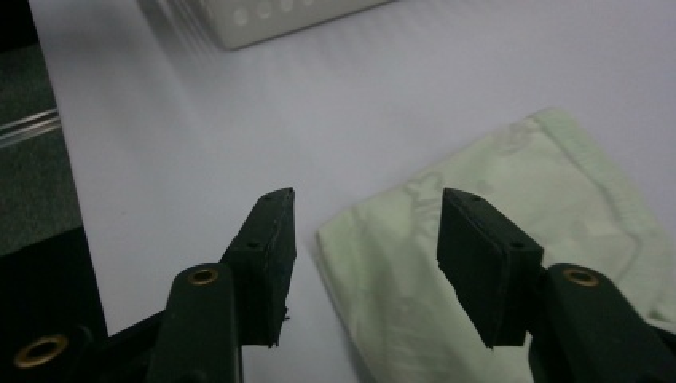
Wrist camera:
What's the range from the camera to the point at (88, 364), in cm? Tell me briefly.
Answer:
The camera is separated from the point at (88, 364) by 5.5 cm.
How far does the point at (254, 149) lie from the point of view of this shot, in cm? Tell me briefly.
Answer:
Along the camera's viewing axis, the point at (254, 149) is 17.8 cm out.
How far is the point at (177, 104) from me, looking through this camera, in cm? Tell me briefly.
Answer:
The depth of the point at (177, 104) is 19.4 cm.
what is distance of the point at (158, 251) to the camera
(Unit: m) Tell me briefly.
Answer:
In this image, the depth of the point at (158, 251) is roughly 0.147 m.
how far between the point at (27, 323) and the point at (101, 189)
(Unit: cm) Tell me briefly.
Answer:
The distance from the point at (27, 323) to the point at (101, 189) is 13.0 cm.
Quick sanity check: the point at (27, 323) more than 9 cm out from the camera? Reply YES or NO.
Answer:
YES.
